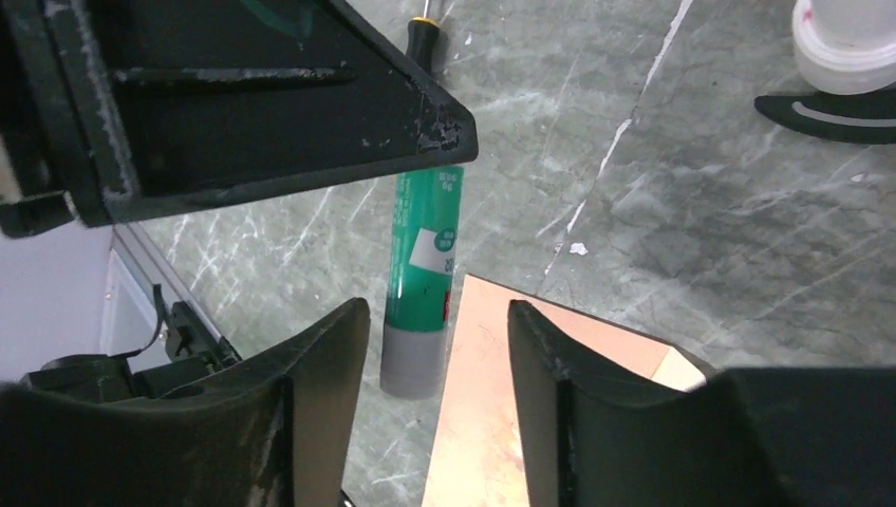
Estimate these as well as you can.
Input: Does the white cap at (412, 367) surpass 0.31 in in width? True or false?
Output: True
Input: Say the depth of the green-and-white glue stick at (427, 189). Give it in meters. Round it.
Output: 0.12 m
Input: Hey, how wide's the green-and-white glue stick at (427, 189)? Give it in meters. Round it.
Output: 0.02 m
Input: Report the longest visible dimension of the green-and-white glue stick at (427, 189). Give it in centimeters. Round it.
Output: 7 cm
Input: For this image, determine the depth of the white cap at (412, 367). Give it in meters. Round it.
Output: 0.13 m
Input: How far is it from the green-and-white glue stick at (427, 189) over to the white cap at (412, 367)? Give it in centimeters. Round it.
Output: 5 cm
